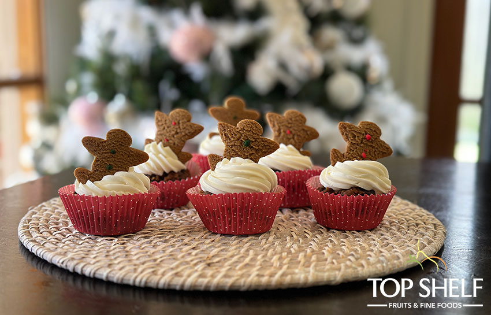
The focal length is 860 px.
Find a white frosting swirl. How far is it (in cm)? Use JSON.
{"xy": [238, 177], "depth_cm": 66.4}
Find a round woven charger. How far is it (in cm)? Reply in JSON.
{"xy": [232, 254], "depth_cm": 60.7}
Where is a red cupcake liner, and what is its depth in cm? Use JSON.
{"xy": [108, 211], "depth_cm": 65.0}
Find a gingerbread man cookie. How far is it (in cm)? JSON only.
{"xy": [110, 155], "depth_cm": 66.4}
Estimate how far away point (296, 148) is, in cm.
78.1
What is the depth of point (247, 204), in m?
0.664
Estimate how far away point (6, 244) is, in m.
0.634
